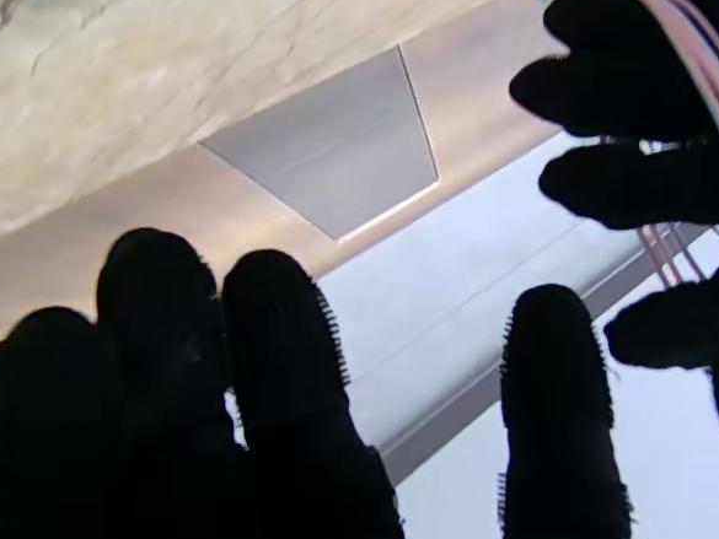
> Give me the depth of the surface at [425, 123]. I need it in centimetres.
Maybe 62.4 centimetres.
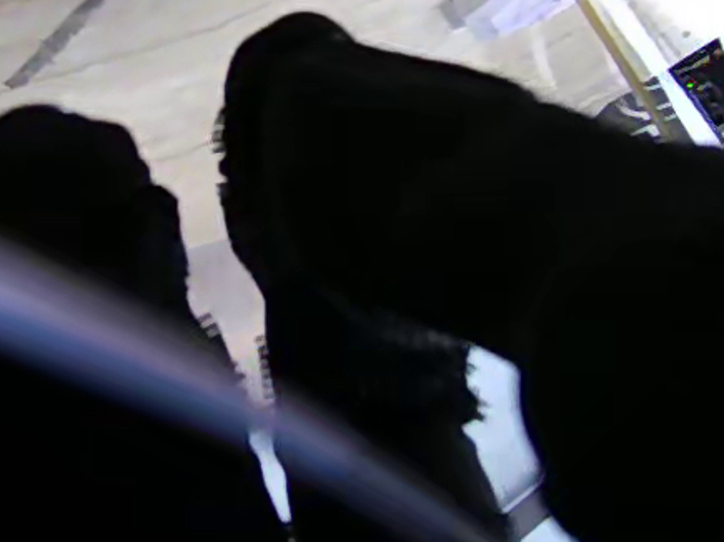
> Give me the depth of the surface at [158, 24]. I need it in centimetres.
Maybe 25.2 centimetres.
